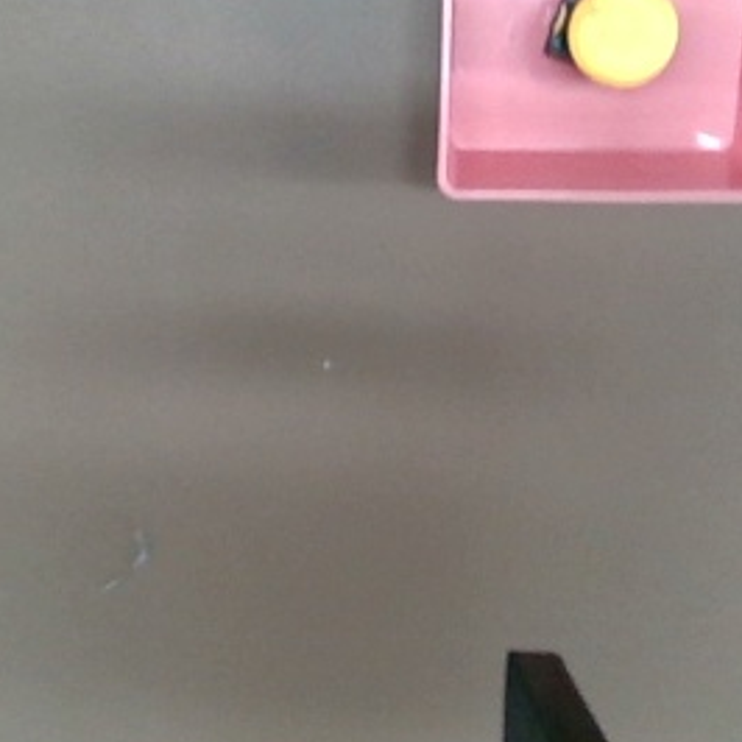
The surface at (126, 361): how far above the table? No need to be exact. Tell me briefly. It's 0 cm up.
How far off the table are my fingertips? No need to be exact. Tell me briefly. The tips are 36 cm up.
